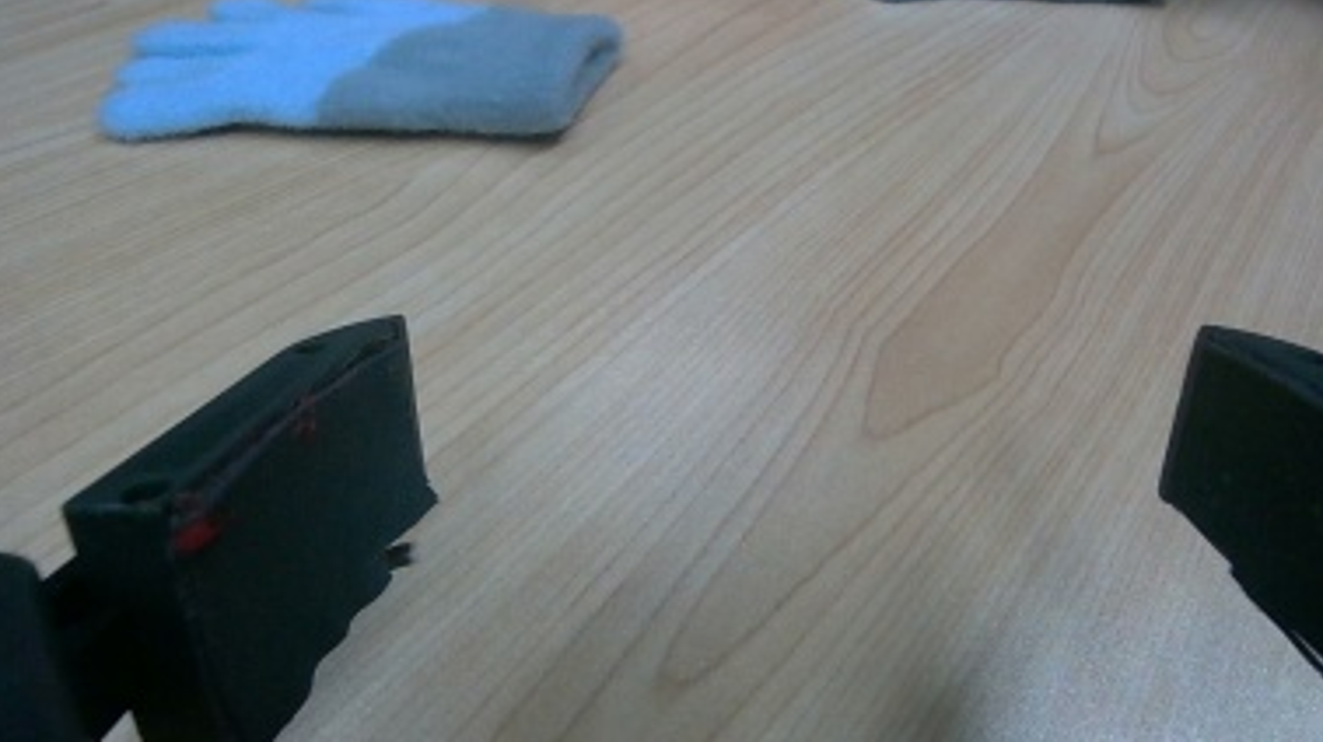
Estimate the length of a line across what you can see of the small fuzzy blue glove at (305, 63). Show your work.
Real size ≈ 13.6 cm
Edges: (127, 65), (613, 61)
Size in the image = √((613 - 127)² + (65 - 61)²) = 486 px
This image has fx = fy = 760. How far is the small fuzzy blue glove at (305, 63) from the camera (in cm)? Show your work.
Distance from the camera = focal length × real size / size in the image = 760 × 13.6 / 486 = 21.3 cm
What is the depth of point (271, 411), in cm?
6.6
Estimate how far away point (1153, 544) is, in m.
0.133
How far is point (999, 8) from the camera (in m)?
0.281
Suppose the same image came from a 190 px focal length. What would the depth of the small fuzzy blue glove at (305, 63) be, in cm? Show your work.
Distance from the camera = focal length × real size / size in the image = 190 × 13.6 / 486 = 5.3 cm
